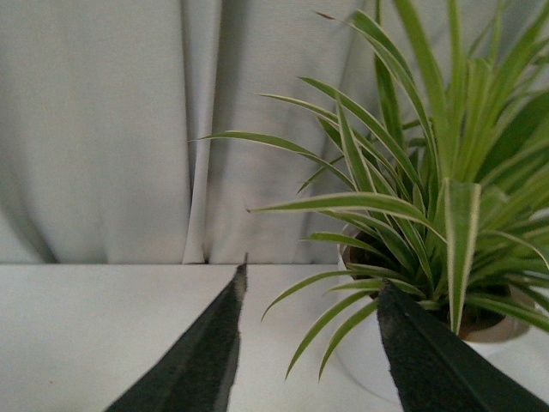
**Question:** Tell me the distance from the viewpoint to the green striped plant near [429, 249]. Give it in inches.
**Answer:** 12 inches

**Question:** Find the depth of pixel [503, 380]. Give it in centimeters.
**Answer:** 6 centimeters

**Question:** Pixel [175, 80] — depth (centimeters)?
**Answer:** 33 centimeters

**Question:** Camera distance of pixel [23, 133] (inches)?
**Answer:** 14 inches

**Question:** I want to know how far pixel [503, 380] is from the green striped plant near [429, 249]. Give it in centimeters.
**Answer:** 25 centimeters

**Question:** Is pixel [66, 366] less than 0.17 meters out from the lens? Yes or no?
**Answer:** No

